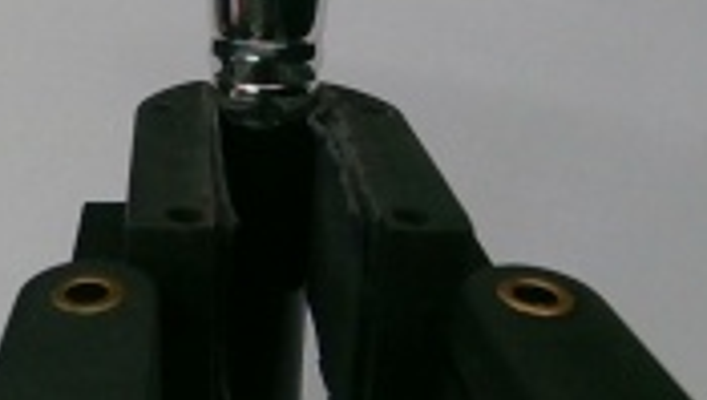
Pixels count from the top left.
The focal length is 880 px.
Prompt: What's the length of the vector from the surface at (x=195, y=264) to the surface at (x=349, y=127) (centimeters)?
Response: Roughly 2.8 centimeters in a straight line.

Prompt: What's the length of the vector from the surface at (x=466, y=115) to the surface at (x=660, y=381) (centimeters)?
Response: Roughly 16.5 centimeters in a straight line.

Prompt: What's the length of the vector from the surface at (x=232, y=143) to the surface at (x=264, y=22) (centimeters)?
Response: Roughly 1.4 centimeters in a straight line.

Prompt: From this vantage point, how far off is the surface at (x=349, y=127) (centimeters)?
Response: It's about 9.6 centimeters away.

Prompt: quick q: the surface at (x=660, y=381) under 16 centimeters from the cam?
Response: yes

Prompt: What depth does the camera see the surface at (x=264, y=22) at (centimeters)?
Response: 9.3 centimeters.

